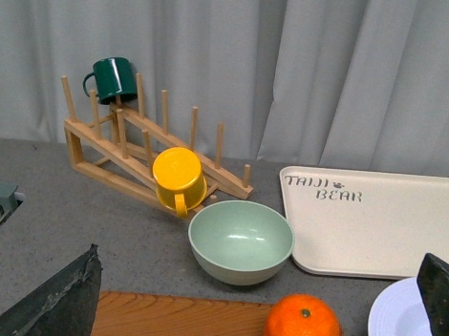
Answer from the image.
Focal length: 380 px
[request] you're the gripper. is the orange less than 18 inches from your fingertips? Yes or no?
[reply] Yes.
